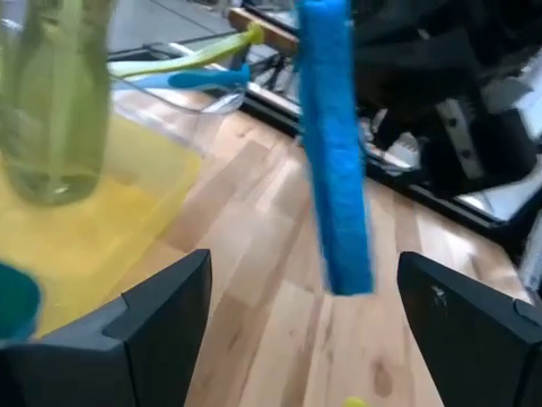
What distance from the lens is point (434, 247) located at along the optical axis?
550mm

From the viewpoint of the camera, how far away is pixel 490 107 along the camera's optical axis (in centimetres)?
20.6

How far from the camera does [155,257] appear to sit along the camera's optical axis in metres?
0.317

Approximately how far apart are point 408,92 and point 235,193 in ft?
0.884

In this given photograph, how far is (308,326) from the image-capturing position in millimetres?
324

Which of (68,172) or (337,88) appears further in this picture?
(68,172)

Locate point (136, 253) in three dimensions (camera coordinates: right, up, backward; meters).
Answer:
(-0.105, -0.039, -0.286)

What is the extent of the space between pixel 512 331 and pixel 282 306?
278 millimetres

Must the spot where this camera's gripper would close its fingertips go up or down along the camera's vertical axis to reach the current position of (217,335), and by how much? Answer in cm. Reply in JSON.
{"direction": "down", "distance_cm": 8.1}

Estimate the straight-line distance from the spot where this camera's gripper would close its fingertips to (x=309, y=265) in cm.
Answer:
28.9

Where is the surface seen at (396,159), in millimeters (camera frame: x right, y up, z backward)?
(250, 86, -719)

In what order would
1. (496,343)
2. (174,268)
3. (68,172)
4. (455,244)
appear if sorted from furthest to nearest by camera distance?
1. (455,244)
2. (68,172)
3. (174,268)
4. (496,343)

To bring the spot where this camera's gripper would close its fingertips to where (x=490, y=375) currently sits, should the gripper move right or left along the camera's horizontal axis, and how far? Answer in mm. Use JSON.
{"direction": "right", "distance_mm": 29}

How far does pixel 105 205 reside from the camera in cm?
34.5

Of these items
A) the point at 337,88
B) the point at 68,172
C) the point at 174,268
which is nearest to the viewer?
the point at 174,268

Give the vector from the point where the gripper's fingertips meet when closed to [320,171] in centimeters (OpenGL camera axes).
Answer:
(0.5, 3.2, -2.2)

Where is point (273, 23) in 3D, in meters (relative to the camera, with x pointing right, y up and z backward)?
(0.013, 0.770, -1.564)

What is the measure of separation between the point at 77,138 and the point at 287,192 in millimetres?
272

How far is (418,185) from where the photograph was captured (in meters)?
0.672

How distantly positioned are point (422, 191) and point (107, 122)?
1.795ft

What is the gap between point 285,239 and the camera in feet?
1.357

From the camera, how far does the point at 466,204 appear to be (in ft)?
2.257

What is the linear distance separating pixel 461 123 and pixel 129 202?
294 millimetres

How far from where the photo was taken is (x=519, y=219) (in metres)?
0.630

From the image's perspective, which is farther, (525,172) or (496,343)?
(525,172)

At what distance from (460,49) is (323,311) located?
0.806 feet
